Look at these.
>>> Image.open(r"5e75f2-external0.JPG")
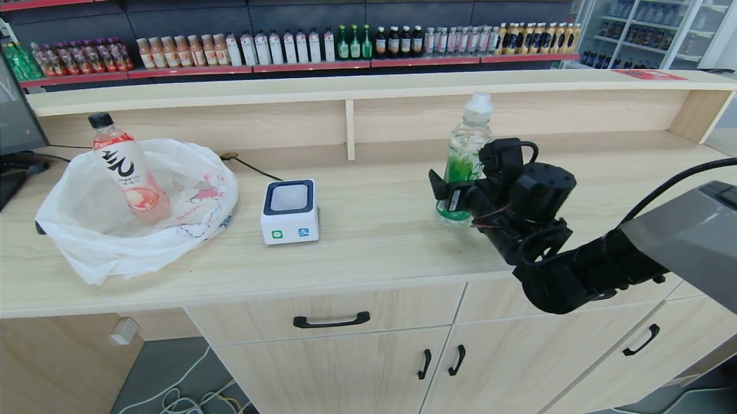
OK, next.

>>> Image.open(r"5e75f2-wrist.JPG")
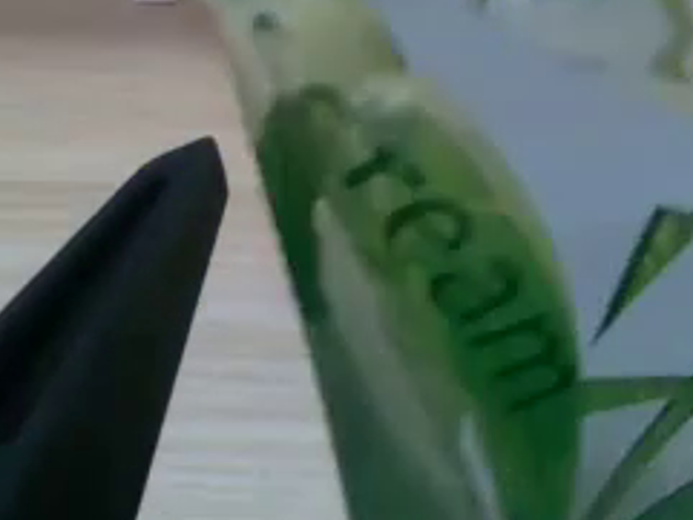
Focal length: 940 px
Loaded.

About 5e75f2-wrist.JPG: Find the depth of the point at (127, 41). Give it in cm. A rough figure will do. 38 centimeters
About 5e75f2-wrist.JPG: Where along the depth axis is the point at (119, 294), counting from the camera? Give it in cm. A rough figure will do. 10 centimeters
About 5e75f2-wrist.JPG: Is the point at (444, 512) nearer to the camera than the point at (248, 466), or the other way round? the point at (444, 512)
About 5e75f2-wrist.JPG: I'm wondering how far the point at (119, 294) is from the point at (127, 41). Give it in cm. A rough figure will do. 30 centimeters
